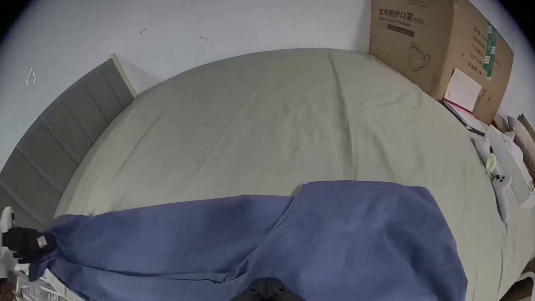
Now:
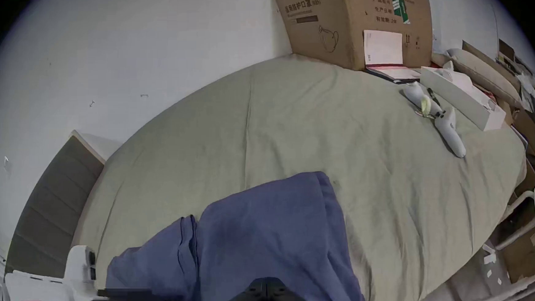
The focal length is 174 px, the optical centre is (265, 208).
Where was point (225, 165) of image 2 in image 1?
[321, 139]
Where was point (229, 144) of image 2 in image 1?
[322, 117]
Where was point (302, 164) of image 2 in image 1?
[406, 174]
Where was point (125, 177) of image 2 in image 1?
[164, 112]
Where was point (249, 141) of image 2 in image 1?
[347, 124]
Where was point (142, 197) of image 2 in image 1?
[189, 138]
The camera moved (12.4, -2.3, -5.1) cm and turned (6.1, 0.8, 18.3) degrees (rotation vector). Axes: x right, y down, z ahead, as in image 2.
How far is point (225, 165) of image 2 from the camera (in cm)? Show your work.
Same point in image 1: (321, 139)
Lens distortion: too large to triangulate
Depth by eye ≈ 31.4 cm
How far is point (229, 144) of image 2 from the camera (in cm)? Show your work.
Same point in image 1: (322, 117)
Lens distortion: too large to triangulate
Depth by eye ≈ 34.8 cm
